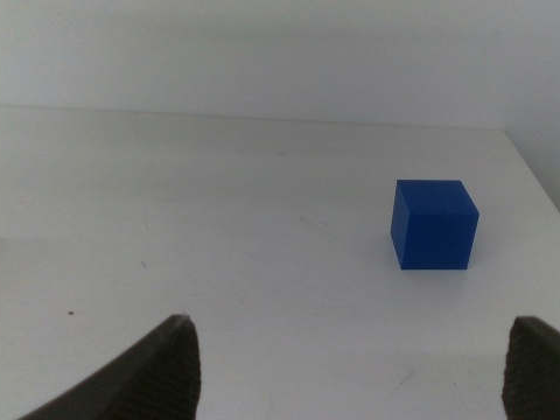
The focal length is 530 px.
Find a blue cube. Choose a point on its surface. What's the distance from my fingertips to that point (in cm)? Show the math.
Where the fingertips would meet: pixel (357, 349), depth ≈ 11.9 cm
Blue cube: pixel (435, 211), depth ≈ 37.9 cm
Forward = object depth - fingertip depth = 37.9 - 11.9 = 26.0 cm
Right of the fingertips ≈ 7.1 cm
Down from the fingertips ≈ -3.0 cm
Straight-line distance = √(forward² + right² + down²) = √(26.0² + 7.1² + (-3.0)²) = 27.1 cm
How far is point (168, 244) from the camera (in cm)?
41.0
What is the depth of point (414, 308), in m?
0.374
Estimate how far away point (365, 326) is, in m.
0.355
